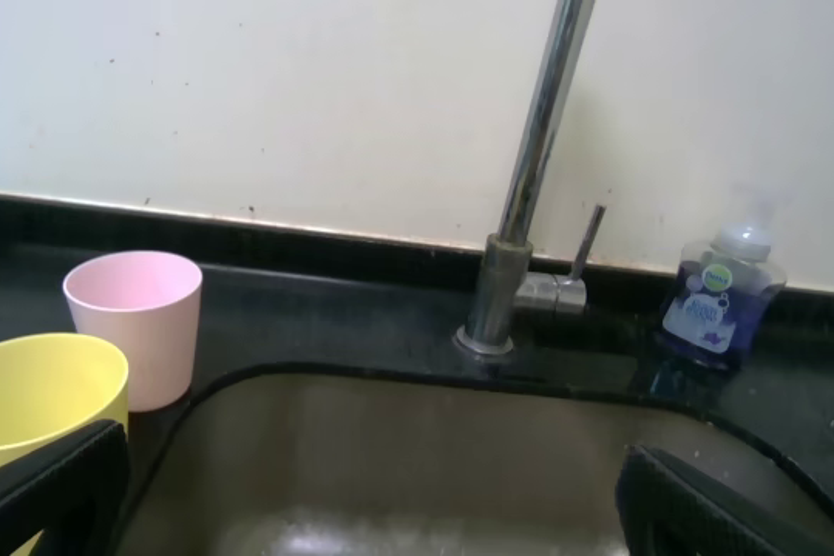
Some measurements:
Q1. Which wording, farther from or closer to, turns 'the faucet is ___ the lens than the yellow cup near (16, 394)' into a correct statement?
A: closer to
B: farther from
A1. B

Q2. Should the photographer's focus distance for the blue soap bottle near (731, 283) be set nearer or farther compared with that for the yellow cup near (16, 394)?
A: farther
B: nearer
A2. A

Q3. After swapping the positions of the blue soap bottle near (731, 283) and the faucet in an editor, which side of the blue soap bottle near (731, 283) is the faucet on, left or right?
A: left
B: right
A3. B

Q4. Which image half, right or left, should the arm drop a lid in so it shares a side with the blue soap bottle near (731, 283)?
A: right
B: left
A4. A

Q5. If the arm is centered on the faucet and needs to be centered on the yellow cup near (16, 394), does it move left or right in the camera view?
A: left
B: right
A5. A

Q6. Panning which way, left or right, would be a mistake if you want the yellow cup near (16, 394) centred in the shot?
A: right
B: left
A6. A

